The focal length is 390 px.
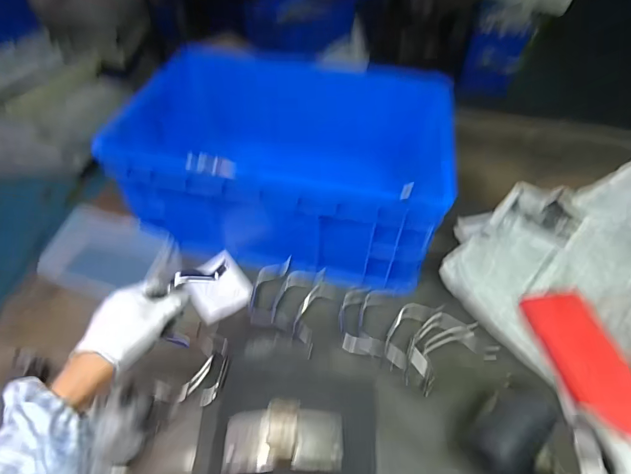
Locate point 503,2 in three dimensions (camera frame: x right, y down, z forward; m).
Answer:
(1.104, -1.380, 2.270)

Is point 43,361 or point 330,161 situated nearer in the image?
point 43,361

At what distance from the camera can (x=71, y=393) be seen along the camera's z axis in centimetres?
32.8

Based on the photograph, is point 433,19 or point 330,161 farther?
point 433,19

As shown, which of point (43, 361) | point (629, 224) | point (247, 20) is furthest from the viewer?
point (247, 20)

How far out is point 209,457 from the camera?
0.485 meters

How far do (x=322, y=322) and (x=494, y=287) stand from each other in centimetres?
28.9

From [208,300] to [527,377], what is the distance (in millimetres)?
490

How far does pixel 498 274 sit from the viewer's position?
0.654 meters

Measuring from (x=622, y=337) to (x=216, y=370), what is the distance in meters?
0.610

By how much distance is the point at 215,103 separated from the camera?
0.814 metres

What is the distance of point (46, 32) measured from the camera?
1.771 meters

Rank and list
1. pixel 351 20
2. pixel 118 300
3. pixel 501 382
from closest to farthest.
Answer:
pixel 118 300 < pixel 501 382 < pixel 351 20

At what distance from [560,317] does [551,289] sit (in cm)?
6.9

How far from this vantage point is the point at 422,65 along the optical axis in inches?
98.01

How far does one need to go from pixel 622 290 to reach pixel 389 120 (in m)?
0.506

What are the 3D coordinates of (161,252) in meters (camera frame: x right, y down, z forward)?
(-0.229, 0.023, 0.573)

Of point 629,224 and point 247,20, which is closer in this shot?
point 629,224

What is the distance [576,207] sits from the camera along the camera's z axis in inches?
27.33

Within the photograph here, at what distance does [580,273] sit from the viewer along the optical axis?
64.5cm

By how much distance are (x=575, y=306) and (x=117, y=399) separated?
0.679 m

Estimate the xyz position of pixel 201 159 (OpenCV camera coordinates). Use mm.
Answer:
(-245, -165, 828)

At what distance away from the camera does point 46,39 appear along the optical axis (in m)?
1.780
